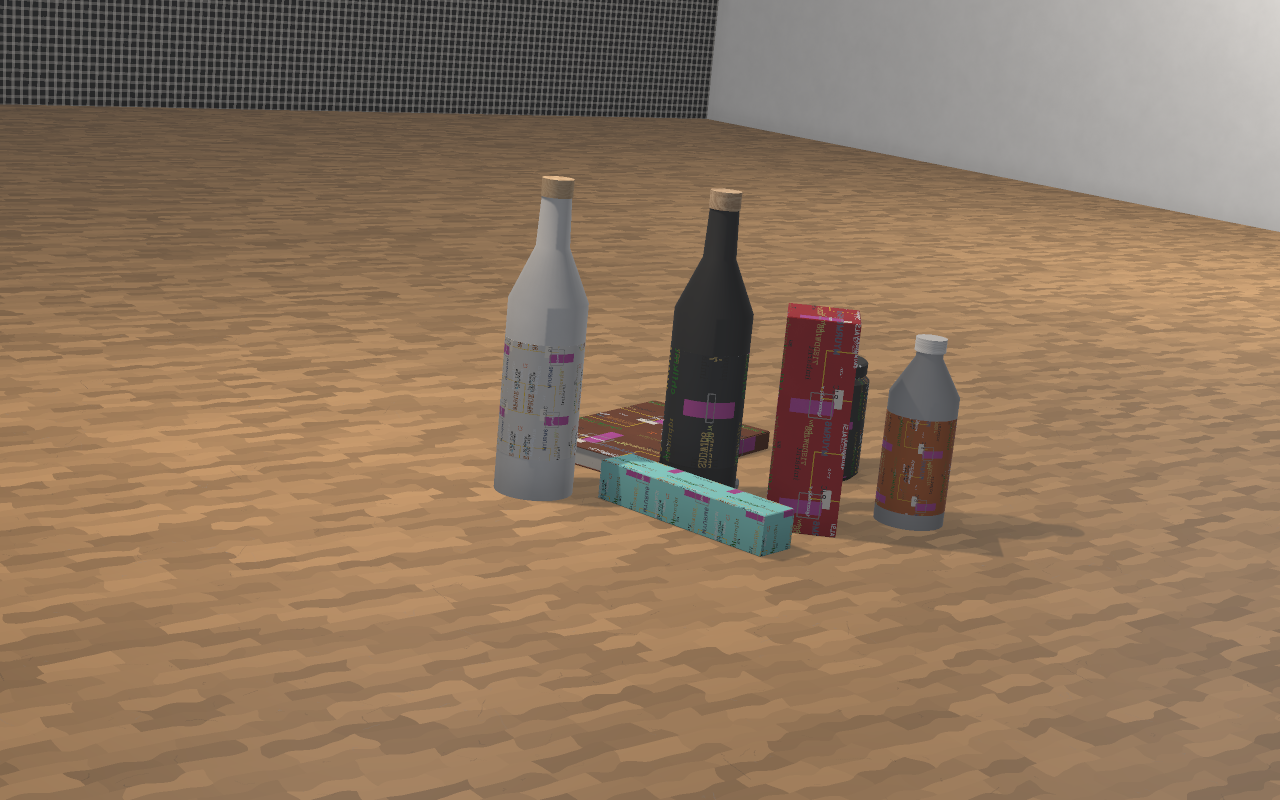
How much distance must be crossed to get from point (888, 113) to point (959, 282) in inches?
86.61

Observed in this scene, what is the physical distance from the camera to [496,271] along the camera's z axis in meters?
2.91

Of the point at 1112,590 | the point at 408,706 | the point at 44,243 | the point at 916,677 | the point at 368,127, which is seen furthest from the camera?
the point at 368,127

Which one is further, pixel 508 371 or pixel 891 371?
pixel 891 371

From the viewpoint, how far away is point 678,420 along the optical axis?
1.76 metres

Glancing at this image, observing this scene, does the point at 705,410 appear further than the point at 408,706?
Yes

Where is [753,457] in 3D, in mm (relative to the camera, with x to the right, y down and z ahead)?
(121, 61, 1971)

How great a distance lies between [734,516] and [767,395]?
61.1cm

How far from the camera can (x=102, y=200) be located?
3.23 m

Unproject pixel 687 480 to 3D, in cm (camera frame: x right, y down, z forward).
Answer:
(4.4, 7.5, 172.2)

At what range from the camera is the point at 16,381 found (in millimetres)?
1994

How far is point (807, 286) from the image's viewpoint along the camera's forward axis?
3042mm

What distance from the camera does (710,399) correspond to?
5.725ft

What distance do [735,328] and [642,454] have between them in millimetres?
200

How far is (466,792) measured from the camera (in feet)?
3.75

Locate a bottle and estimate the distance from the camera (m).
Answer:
(710, 355), 1.735 m

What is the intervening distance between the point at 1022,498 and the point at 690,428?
1.276 ft

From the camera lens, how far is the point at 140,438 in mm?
1827
